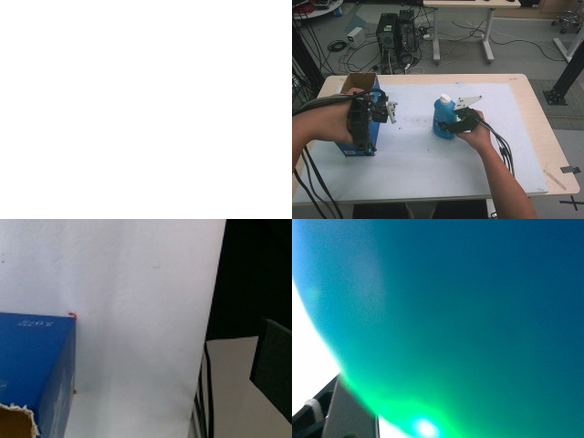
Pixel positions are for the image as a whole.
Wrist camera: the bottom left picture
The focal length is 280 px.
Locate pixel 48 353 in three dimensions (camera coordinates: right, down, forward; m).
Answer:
(-0.077, 0.020, 0.211)

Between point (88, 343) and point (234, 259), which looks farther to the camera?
point (234, 259)

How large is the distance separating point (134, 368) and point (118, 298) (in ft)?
0.279

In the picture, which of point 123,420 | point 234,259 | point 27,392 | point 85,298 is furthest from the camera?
point 234,259

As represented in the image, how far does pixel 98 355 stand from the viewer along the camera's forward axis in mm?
314

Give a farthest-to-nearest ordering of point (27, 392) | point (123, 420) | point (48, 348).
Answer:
point (123, 420) → point (48, 348) → point (27, 392)

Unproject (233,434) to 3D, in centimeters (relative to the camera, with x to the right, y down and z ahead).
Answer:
(31.0, 38.6, 108.9)

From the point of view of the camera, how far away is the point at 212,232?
0.932 ft

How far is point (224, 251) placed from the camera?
40.5 centimetres

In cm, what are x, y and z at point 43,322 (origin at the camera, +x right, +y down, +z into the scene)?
(-10.4, -0.6, 26.9)

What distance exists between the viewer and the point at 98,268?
0.926 feet

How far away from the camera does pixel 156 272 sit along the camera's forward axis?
291 millimetres

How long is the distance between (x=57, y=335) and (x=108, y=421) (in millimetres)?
152

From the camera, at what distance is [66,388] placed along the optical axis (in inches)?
9.83

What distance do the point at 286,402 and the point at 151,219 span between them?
8.78 inches

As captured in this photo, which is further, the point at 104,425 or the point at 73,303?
the point at 104,425

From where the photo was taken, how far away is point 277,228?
1.272ft

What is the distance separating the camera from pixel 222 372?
0.988 metres

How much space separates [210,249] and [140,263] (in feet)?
0.227

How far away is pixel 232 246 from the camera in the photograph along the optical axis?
0.404m

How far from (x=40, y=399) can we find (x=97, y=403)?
183mm

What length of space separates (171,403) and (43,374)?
0.201 metres

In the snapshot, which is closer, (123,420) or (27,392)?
(27,392)
